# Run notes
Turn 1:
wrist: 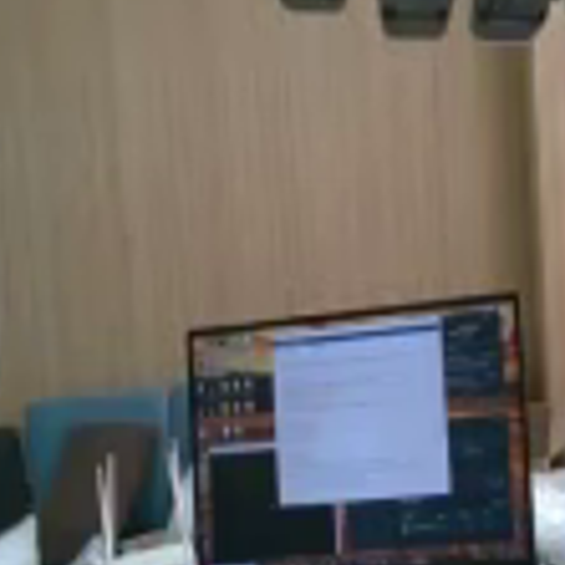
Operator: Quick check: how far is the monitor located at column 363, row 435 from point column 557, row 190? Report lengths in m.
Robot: It's about 1.63 meters.
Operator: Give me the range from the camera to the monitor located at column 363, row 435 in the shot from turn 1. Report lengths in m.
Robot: The monitor located at column 363, row 435 in the shot from turn 1 sits about 1.09 meters away.
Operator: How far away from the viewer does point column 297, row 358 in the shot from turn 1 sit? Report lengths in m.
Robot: Maybe 1.13 meters.
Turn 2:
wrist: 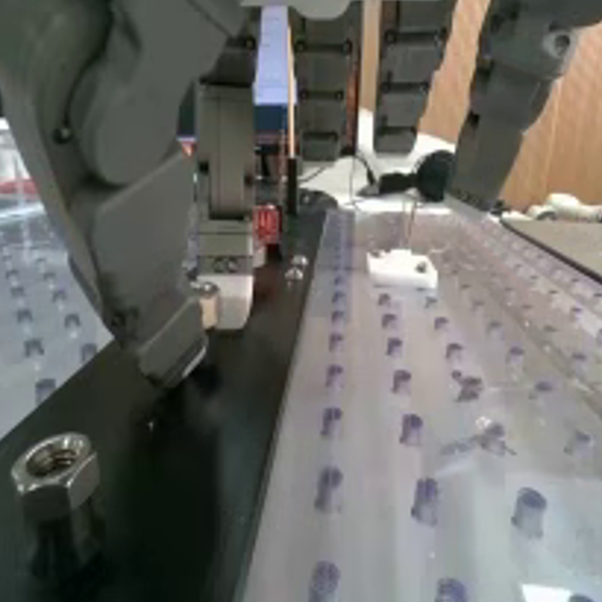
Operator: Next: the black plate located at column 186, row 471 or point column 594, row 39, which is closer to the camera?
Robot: The black plate located at column 186, row 471.
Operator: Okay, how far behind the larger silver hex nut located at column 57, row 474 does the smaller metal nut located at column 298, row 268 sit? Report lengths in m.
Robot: Close to 0.16 meters.
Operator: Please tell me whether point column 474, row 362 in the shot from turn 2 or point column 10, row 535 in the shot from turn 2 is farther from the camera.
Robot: point column 474, row 362 in the shot from turn 2
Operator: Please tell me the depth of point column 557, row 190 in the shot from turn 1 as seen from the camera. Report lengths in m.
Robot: Around 2.41 meters.
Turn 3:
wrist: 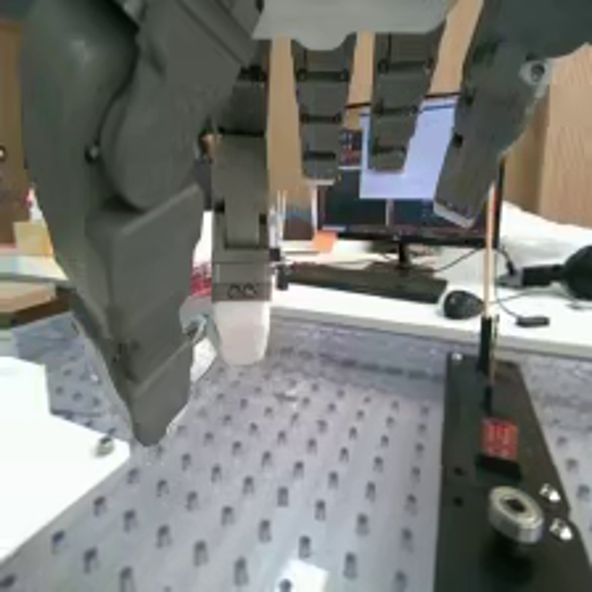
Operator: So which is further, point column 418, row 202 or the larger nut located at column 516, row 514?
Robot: Looks like point column 418, row 202.
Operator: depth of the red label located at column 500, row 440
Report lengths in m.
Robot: 0.23 meters, roughly.
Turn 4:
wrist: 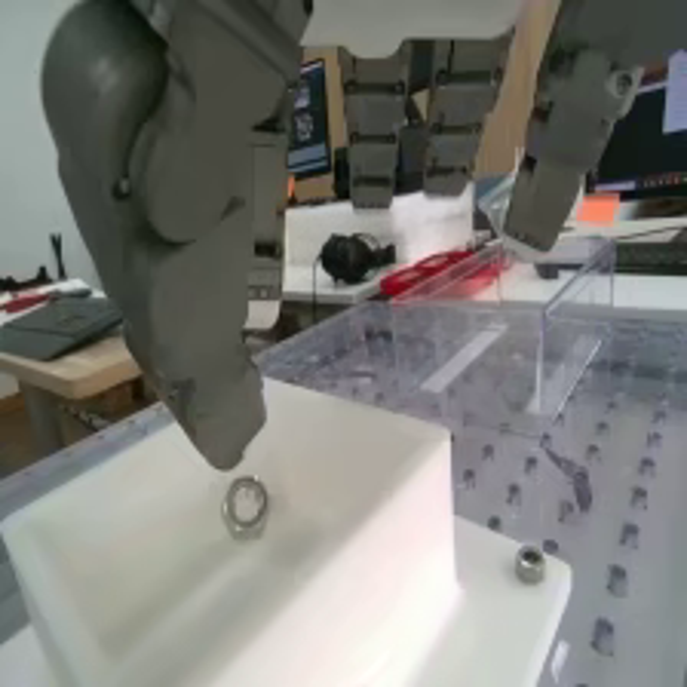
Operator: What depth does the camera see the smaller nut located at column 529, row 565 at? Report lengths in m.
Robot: I'd say 0.15 meters.
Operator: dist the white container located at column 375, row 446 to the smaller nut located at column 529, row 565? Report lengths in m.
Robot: My estimate is 0.07 meters.
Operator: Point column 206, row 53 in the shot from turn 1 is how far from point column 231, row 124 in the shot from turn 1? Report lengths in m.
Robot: About 0.23 meters, straight-line.
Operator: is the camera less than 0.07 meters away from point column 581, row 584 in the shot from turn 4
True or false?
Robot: False
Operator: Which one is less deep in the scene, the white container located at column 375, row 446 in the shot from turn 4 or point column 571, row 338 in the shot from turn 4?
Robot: Should be the white container located at column 375, row 446 in the shot from turn 4.
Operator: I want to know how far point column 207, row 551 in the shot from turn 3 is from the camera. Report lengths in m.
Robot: It's roughly 0.19 meters from the lens.
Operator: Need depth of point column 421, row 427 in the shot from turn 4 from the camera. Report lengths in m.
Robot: Around 0.14 meters.
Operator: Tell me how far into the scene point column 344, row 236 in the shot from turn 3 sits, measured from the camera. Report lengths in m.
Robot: Point column 344, row 236 in the shot from turn 3 sits about 1.17 meters away.
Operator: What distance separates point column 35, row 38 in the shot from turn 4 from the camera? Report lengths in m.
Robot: It's about 2.52 meters away.
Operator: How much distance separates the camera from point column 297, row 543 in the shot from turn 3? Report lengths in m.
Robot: Roughly 0.19 meters from the viewpoint.
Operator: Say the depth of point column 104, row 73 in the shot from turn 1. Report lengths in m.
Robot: Around 2.83 meters.
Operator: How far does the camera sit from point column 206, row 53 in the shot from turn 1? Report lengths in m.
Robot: Its depth is about 2.77 meters.
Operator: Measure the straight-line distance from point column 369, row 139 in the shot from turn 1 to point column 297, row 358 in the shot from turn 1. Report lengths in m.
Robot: Just about 1.68 meters.
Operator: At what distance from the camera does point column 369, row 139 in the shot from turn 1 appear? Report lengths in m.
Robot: I'd estimate 2.70 meters.
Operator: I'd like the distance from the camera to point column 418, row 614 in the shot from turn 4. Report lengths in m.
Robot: I'd say 0.13 meters.
